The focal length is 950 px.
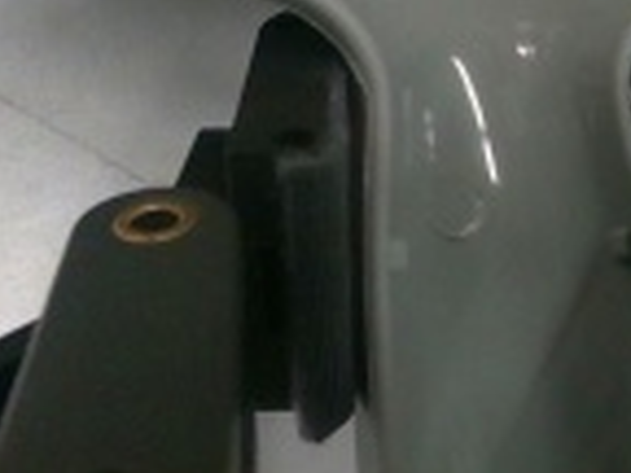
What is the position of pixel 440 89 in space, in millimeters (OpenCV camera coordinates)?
(13, -15, 94)

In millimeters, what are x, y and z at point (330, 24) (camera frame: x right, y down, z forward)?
(2, -21, 92)

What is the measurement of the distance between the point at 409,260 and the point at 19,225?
5.0 cm

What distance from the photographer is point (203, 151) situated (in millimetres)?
91

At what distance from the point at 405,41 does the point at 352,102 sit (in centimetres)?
1.0

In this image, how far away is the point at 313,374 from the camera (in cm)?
8.3

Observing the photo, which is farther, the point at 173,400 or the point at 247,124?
the point at 247,124

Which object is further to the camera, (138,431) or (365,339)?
(365,339)

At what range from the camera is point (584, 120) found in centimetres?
9.2

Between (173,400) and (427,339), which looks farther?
(427,339)

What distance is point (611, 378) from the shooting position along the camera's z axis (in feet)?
0.28

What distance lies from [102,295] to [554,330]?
0.04 m

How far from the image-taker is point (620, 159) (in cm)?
9.1

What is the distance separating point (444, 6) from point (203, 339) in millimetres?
50

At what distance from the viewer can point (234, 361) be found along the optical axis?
0.213 feet

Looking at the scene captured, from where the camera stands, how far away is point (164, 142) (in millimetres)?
118

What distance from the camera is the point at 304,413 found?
0.09 meters

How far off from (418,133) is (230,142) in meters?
0.02

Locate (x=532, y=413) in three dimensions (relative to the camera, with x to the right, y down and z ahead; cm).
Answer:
(1.9, 1.6, 8.3)

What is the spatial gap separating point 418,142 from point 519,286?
17mm

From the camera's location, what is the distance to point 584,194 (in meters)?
0.09
